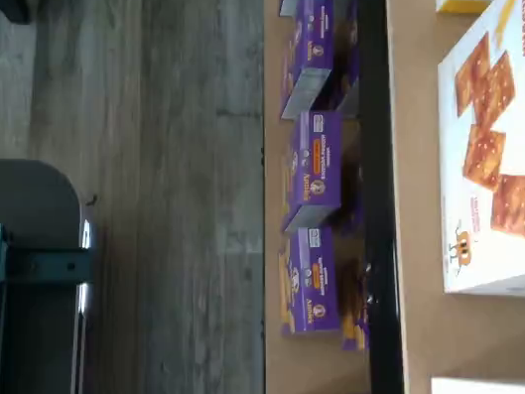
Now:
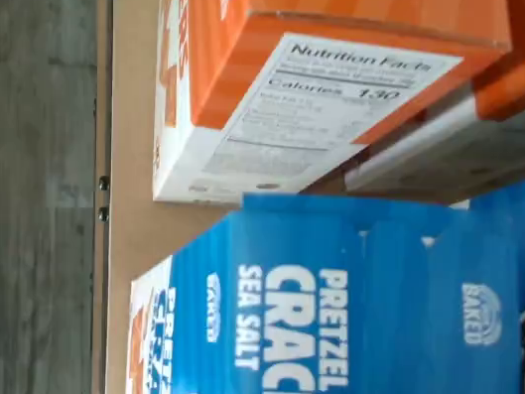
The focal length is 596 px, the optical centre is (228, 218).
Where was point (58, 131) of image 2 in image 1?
[226, 179]
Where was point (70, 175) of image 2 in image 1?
[238, 221]
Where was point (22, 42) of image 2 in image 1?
[192, 96]
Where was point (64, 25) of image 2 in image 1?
[230, 77]
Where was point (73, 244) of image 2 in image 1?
[242, 290]
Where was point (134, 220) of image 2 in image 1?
[427, 313]
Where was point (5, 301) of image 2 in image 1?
[180, 344]
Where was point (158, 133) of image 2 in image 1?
[462, 227]
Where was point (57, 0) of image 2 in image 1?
[223, 54]
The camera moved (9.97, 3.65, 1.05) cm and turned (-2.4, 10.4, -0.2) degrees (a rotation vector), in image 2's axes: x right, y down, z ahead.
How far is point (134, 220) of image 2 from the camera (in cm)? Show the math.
Match in image 1: (427, 313)
Lens distortion: small
With the camera's turn undone = (427, 313) rotated by (2.4, -10.4, 0.2) degrees = (311, 285)
Parallax in x = 311 - 134 = 177 px
Pixels from centre = 311 - 228 = 83 px
Depth = (focal length * move right - pixels from centre * move ahead) / parallax = (596 * 9.97 - 83 * 1.05) / 177 = (5942.12 - 87.15) / 177 = 5854.97 / 177 = 33.1 cm
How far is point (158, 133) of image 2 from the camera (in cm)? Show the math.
Match in image 1: (462, 227)
Lens distortion: small
With the camera's turn undone = (462, 227) rotated by (2.4, -10.4, 0.2) degrees = (344, 203)
Parallax in x = 344 - 158 = 186 px
Pixels from centre = 344 - 228 = 116 px
Depth = (focal length * move right - pixels from centre * move ahead) / parallax = (596 * 9.97 - 116 * 1.05) / 186 = (5942.12 - 121.8) / 186 = 5820.32 / 186 = 31.3 cm
